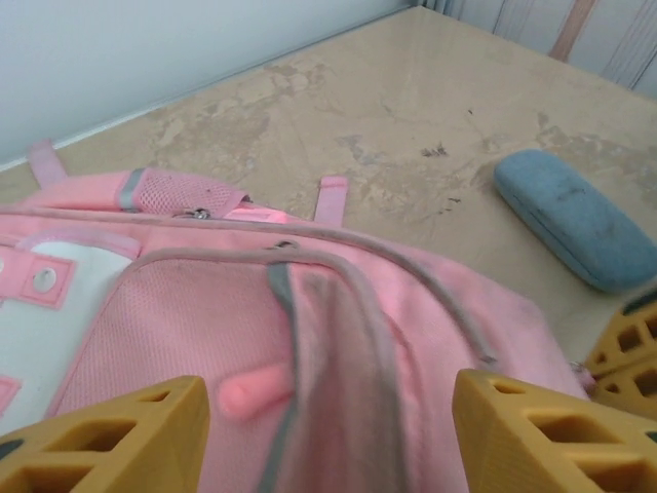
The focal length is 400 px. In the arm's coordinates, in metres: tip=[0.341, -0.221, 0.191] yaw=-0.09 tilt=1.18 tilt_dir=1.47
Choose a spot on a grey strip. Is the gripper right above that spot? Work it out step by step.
Grey strip: pixel (126, 195)
Spot straight below the gripper: below the image
Error right in the image ≈ -0.143 m
Error up in the image ≈ 0.179 m
Image right, in the arm's axes = (cos(yaw), sin(yaw)) = (cos(-0.09), sin(-0.09)) = (0.996, -0.090)
Image up, in the arm's axes = (-sin(yaw), cos(yaw)) = (0.090, 0.996)
Move = error right × image right + error up × image up = -0.143 × (0.996, -0.090) + 0.179 × (0.090, 0.996) = (-0.126, 0.191) m
New position = tip + move = (0.341, -0.221) + (-0.126, 0.191) = (0.215, -0.030) m
Distance to move = √((-0.126)² + 0.191²) = 0.229 m
Lined up (within 0.02 m)? 0.229 ≥ 0.02, so no
